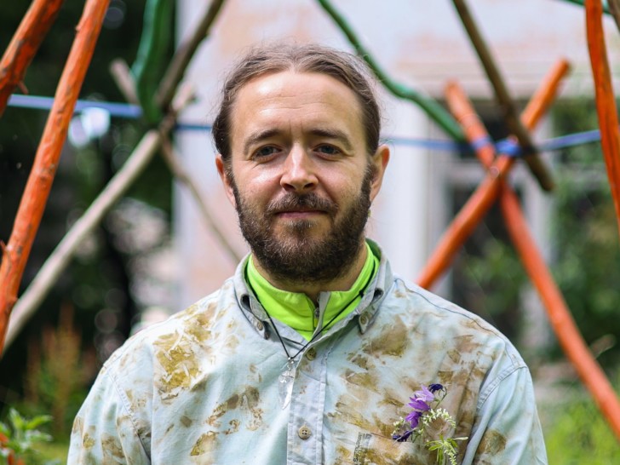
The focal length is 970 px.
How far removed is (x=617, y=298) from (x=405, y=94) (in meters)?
2.82

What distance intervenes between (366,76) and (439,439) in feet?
2.67

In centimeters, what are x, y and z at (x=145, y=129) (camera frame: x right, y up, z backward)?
(-72, 45, -424)

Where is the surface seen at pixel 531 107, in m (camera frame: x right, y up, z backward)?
(0.97, 0.55, -4.28)

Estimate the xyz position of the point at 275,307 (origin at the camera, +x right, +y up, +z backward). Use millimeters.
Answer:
(-70, -151, -1975)

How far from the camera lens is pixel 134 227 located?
11.1 meters

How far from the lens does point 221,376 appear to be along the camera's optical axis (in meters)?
1.90

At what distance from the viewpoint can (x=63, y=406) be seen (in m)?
5.06

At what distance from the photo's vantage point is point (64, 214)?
1005cm

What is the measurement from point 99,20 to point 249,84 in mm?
502

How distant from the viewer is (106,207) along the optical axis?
13.1 feet

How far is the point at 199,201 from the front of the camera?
418cm

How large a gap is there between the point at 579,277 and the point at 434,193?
3.54 feet

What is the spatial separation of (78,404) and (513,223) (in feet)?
8.74

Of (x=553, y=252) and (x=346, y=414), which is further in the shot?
(x=553, y=252)

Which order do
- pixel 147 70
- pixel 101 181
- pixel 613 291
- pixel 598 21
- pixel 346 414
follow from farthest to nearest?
pixel 101 181 > pixel 613 291 > pixel 147 70 > pixel 598 21 > pixel 346 414

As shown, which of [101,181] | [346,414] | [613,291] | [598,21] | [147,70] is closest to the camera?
[346,414]

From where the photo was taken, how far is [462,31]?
21.0 feet

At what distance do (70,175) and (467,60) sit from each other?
515 cm

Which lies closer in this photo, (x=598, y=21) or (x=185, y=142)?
(x=598, y=21)

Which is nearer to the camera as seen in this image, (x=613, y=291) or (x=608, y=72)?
(x=608, y=72)

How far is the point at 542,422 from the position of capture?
5203 mm

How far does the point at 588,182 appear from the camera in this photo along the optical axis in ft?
20.7
